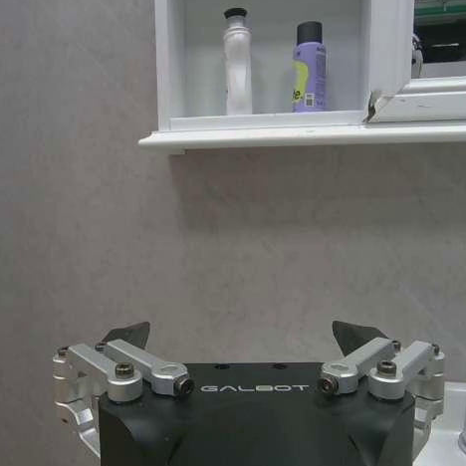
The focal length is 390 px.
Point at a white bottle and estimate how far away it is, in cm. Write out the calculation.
Location: (236, 35)
Edge pixels: (225, 61), (250, 60)
Apparent span = √((250 - 225)² + (61 - 60)²) = 25 px
True span ≈ 3.4 cm
Depth = focal length × true span / apparent span = 390 × 3.4 / 25 = 53.0 cm
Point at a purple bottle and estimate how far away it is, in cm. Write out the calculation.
Location: (310, 55)
Edge pixels: (309, 22), (309, 111)
Apparent span = 111 - 22 = 89 px
True span ≈ 11.4 cm
Depth = focal length × true span / apparent span = 390 × 11.4 / 89 = 50.0 cm
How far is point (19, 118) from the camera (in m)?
0.666
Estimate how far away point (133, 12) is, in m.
0.609
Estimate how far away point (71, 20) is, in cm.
62.7
